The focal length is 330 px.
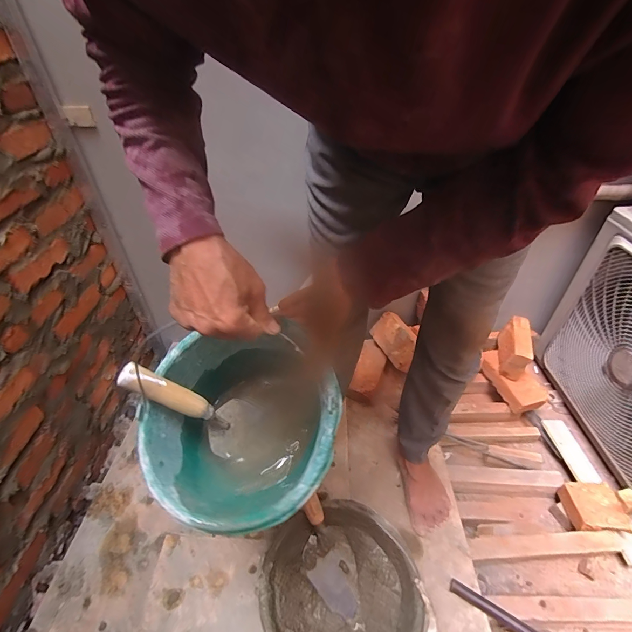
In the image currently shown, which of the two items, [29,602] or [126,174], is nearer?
[29,602]

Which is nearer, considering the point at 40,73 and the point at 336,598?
the point at 336,598

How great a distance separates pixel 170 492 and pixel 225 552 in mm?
388

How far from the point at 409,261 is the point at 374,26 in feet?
0.776

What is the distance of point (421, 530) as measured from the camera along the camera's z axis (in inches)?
28.36

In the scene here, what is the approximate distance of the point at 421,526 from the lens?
0.726 m

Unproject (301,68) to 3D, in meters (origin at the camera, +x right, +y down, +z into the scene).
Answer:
(-0.010, -0.177, 0.238)

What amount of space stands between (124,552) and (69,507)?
176 mm

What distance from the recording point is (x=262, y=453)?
0.507 m

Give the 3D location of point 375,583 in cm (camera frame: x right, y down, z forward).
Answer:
(10.2, 46.1, 57.4)

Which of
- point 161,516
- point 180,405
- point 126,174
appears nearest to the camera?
point 180,405

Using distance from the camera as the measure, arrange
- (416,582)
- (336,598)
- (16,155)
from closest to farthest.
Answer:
(416,582), (336,598), (16,155)

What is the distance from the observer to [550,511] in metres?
0.806

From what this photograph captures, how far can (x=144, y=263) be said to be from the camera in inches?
39.72

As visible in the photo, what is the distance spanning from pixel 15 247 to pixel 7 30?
1.374 ft

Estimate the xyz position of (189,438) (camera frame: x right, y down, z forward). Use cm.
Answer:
(-19.5, 18.7, 51.2)

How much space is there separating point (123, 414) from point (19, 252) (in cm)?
50.2

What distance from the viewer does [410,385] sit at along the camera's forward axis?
72.6 centimetres

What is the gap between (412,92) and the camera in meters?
0.206

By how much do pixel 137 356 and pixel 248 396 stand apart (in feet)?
2.263

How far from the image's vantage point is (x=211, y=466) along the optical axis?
0.494 m

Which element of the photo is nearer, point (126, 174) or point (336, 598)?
point (336, 598)

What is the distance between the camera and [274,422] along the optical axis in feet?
1.791
